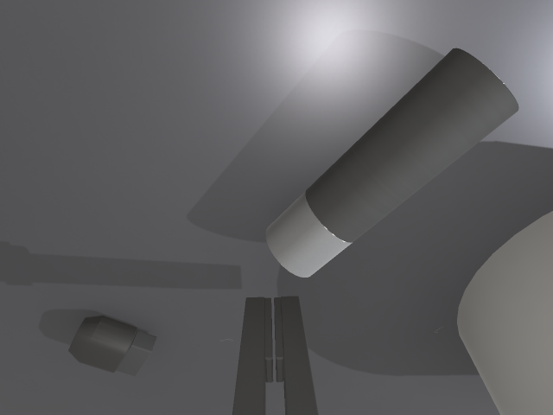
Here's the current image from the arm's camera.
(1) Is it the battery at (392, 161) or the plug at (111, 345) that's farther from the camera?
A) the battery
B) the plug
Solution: B
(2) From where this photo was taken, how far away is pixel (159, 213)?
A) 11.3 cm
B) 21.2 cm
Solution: A
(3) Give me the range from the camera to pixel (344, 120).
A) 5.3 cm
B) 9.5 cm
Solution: B
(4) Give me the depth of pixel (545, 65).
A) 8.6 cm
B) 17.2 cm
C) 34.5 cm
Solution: A
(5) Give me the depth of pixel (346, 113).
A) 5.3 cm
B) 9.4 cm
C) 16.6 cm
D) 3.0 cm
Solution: B
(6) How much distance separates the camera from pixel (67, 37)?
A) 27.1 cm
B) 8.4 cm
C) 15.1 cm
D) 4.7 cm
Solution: B
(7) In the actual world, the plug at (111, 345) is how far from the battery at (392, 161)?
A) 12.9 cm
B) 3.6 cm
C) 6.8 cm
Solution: A
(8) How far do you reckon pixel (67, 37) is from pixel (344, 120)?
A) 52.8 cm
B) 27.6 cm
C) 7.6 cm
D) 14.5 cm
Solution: C
